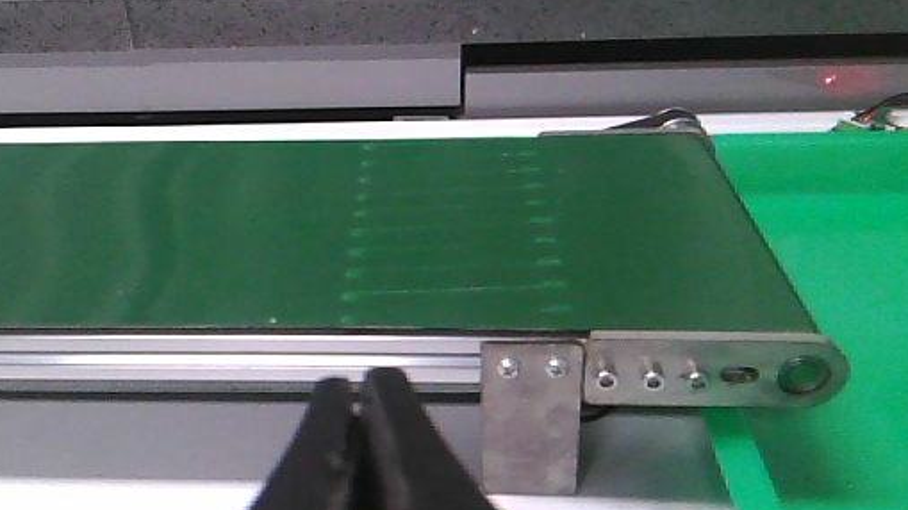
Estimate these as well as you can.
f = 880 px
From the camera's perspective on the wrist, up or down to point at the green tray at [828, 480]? Move the hand down.
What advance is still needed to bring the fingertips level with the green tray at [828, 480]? Still 16.3 cm.
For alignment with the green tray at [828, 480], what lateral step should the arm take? From here, 16.4 cm to the right.
